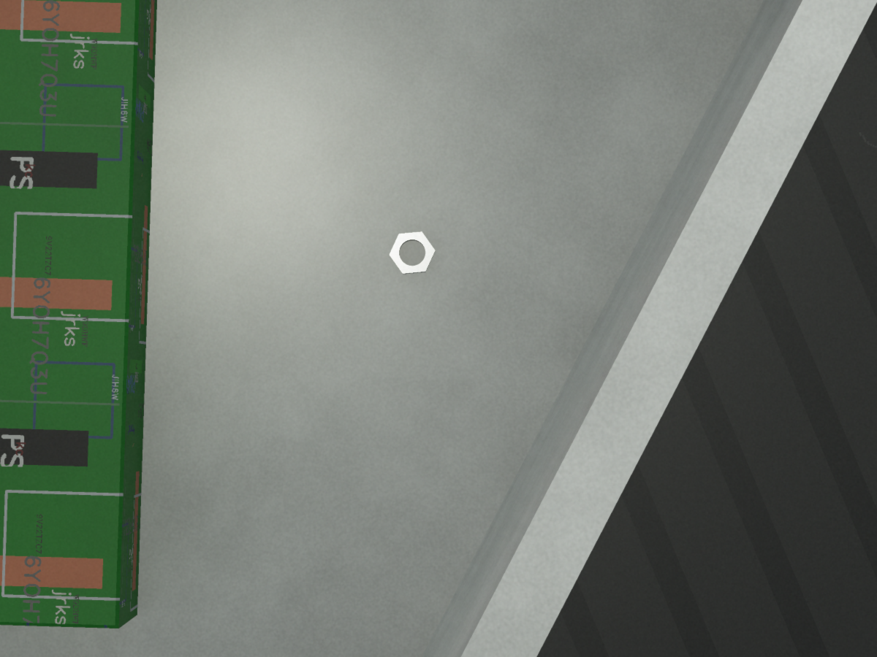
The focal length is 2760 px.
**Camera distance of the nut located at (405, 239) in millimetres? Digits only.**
669

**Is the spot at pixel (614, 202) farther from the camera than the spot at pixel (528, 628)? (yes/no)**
Yes

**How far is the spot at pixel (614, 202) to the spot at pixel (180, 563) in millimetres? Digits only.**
138

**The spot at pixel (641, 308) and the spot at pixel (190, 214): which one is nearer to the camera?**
spot at pixel (641, 308)

